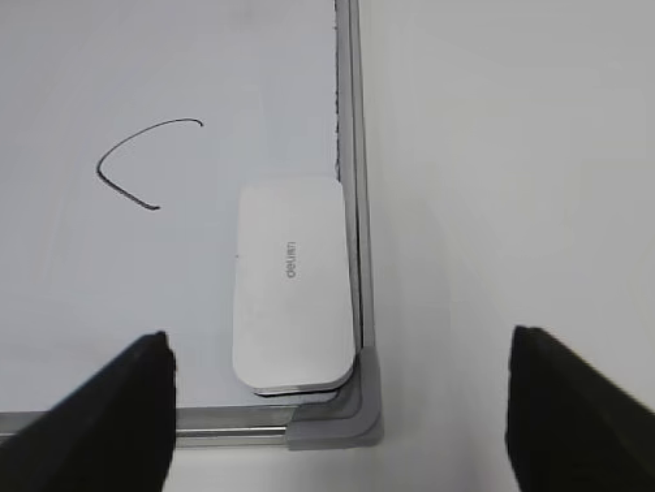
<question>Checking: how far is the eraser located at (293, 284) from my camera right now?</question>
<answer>0.342 m</answer>
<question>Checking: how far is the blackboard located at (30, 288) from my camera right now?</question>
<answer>0.378 m</answer>
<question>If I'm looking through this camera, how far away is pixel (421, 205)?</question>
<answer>0.403 m</answer>
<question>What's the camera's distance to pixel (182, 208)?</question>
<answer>0.405 m</answer>
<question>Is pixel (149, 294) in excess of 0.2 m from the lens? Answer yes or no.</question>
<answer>yes</answer>
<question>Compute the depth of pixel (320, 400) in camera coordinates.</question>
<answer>0.322 m</answer>
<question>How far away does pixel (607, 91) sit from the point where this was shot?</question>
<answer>0.450 m</answer>
